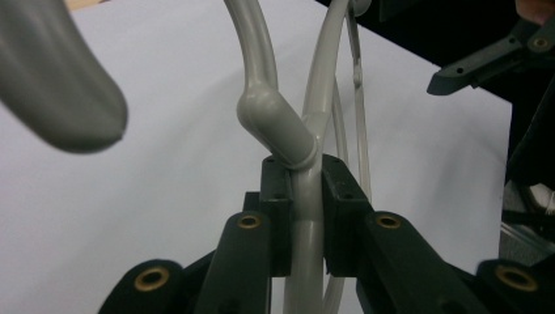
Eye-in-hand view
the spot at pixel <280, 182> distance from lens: 3.4 inches
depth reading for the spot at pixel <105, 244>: 7.4 inches
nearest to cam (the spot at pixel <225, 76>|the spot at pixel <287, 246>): The spot at pixel <287, 246>
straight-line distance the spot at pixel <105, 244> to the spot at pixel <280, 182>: 6.4 inches
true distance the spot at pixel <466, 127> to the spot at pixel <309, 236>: 14.5 inches
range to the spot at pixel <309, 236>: 3.3 inches
